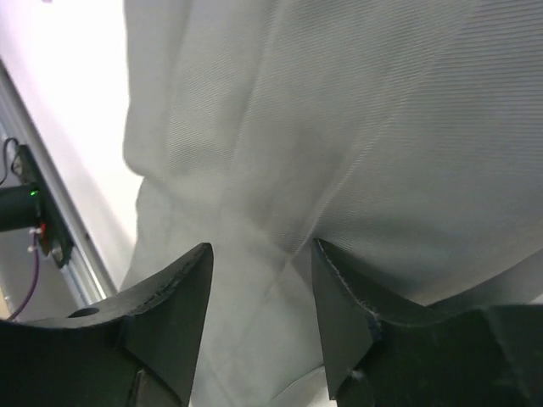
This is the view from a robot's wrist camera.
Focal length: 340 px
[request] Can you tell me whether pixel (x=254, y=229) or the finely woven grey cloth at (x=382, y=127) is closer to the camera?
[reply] the finely woven grey cloth at (x=382, y=127)
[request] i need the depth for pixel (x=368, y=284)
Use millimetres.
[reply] about 94 millimetres
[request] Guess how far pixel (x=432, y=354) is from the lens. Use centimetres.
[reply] about 4.2 centimetres
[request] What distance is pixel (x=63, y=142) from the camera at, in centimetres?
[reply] about 41.0 centimetres
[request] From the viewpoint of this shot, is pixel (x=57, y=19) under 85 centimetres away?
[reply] yes
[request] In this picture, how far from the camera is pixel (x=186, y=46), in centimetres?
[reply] about 17.9 centimetres
